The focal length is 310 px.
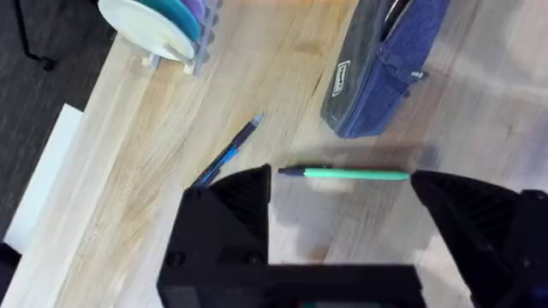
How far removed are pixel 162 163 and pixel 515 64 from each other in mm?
434

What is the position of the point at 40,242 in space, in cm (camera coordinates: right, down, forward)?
(-34.2, 12.6, 46.1)

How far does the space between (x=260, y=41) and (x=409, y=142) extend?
224 millimetres

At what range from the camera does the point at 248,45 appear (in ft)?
1.353

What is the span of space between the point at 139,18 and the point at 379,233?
0.363 metres

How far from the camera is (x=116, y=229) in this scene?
43.2 centimetres

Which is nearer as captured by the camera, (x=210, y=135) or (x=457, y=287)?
(x=457, y=287)

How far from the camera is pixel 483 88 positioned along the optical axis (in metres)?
0.338

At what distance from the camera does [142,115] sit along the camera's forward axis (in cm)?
44.1

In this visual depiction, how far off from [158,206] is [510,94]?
43.6 centimetres

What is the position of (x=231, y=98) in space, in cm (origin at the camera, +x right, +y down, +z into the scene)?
(-5.3, -7.7, 41.0)

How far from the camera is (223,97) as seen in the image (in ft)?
1.356

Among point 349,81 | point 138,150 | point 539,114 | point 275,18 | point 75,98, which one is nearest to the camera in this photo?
point 349,81

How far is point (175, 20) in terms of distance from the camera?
1.195 feet

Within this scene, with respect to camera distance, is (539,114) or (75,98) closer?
(539,114)

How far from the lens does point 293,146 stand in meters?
0.383

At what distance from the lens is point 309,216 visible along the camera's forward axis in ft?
1.211

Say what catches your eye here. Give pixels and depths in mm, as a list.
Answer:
- green pen [348, 174]: 354 mm
